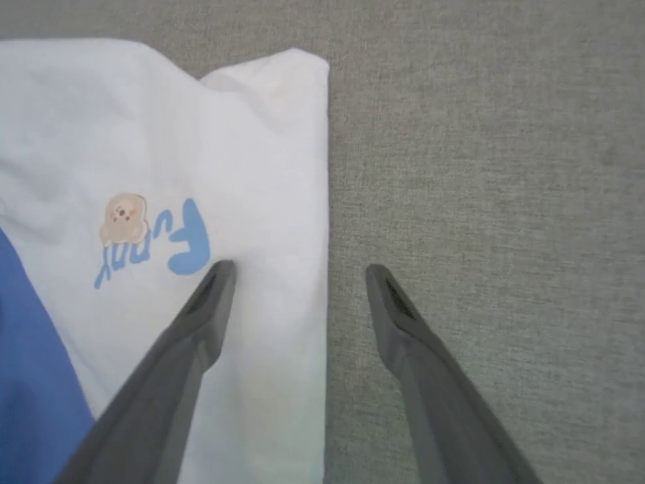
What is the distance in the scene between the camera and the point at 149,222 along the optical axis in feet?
0.382

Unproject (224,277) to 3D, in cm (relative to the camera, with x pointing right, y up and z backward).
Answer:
(-2.9, -1.1, -9.6)

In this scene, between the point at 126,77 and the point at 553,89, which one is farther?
the point at 553,89

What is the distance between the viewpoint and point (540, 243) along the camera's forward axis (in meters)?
0.123

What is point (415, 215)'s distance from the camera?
13.2 cm

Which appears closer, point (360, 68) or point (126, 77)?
point (126, 77)

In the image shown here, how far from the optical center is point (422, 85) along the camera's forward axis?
143 mm

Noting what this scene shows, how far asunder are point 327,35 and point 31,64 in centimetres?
12.3

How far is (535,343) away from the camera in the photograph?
0.387 feet

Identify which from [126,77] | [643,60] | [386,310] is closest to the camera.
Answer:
[386,310]

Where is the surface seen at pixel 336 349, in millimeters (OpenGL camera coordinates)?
(5, -41, -127)

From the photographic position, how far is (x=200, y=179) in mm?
115

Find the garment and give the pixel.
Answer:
(125, 222)

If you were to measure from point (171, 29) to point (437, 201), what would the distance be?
0.168 m

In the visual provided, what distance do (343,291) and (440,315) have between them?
1.39 inches

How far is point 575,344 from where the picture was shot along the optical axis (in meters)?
0.116

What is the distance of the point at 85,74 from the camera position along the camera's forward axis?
109 mm

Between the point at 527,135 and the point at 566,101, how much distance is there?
2.0 centimetres
